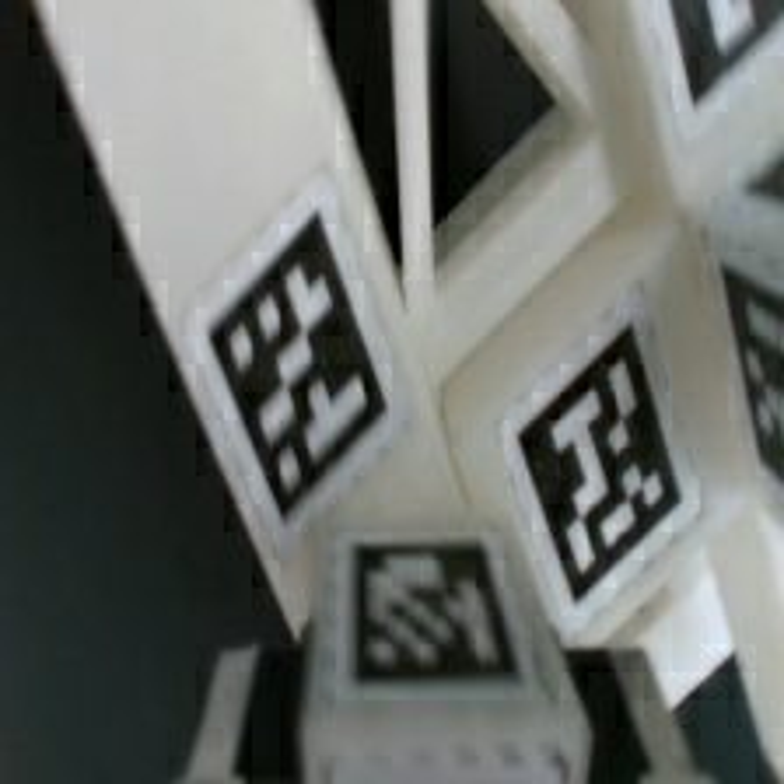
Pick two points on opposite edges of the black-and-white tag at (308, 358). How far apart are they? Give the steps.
Actual size ≈ 2.6 cm
Opposite edges: (215, 391), (380, 333)
Size in pixels = √((380 − 215)² + (391 − 333)²) = 175 px
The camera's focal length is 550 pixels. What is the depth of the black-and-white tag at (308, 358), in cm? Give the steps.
Depth = focal length × actual size ÷ size in pixels = 550 × 2.6 ÷ 175 = 8.2 cm
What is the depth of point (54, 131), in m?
0.16
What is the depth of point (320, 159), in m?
0.08
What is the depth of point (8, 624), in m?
0.20
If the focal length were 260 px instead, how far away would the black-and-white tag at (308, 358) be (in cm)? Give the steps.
Depth = focal length × actual size ÷ size in pixels = 260 × 2.6 ÷ 175 = 3.9 cm
